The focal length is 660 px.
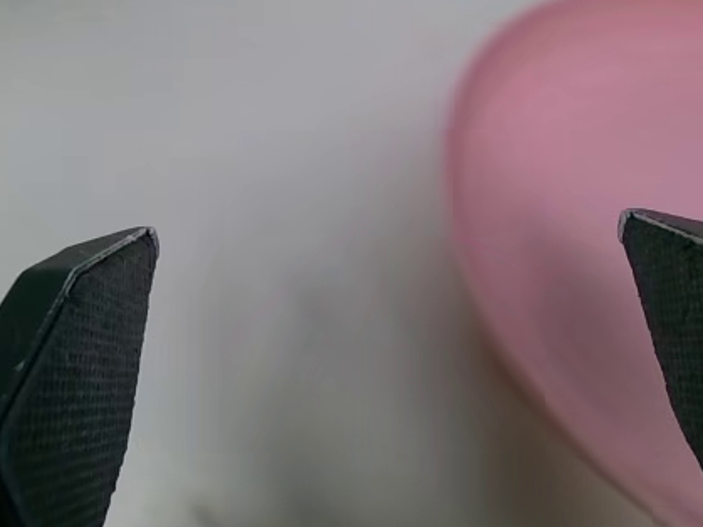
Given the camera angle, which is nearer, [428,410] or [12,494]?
[12,494]

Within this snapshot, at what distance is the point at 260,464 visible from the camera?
0.139 m

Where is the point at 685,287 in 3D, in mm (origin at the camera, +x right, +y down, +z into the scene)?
(44, 3, 88)

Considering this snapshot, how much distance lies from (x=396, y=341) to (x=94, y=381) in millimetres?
90

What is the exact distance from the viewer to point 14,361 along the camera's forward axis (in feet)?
0.206

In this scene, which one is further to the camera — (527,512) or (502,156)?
(502,156)

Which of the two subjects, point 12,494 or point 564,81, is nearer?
point 12,494

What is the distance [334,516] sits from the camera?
0.446 ft

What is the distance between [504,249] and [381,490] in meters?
0.066

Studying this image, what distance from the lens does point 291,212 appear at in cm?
17.3

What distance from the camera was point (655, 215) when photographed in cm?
9.9

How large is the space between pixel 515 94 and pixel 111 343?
156 mm

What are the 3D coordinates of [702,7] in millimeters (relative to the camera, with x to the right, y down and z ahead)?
(123, -90, 229)

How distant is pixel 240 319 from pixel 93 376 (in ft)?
0.255

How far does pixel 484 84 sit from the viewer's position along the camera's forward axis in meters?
0.194

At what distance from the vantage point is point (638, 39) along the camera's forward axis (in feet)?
0.713

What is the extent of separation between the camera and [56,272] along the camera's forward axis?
74 mm

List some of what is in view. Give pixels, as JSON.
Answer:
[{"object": "pink plate", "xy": [666, 126]}]
